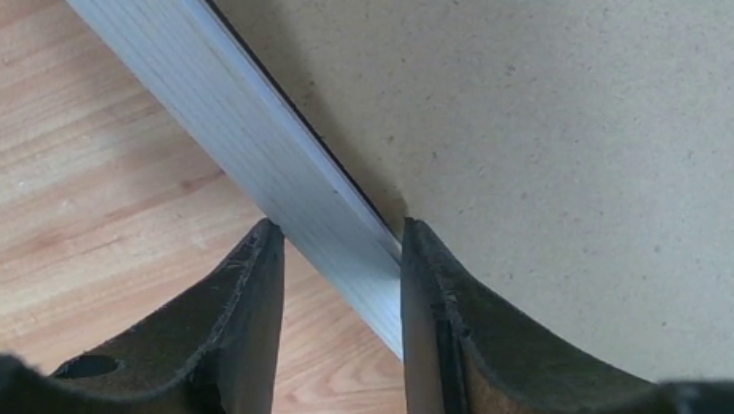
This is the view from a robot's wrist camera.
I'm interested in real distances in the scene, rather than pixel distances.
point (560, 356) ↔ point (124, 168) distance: 10.5 cm
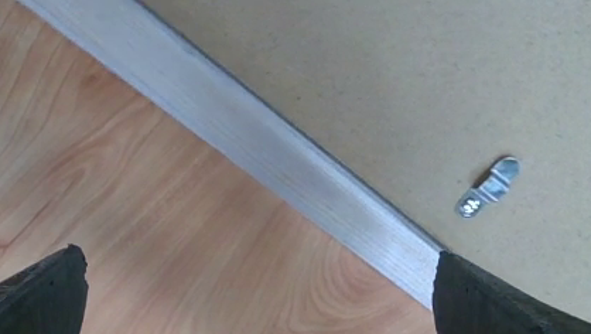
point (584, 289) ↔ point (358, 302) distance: 7.6 cm
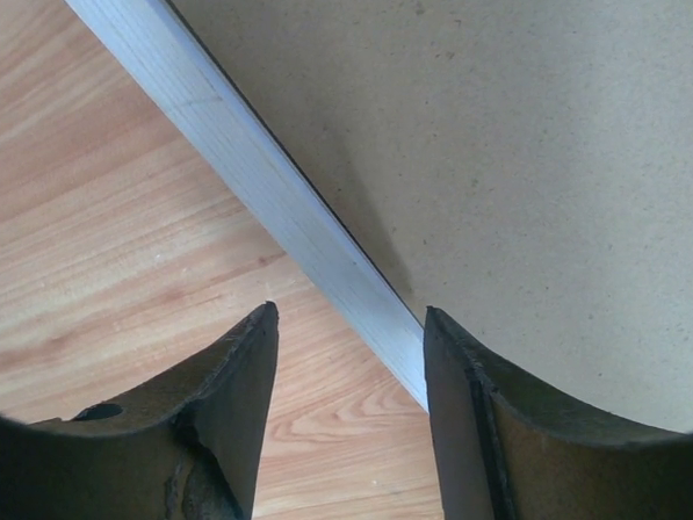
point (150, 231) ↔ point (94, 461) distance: 13.1 cm
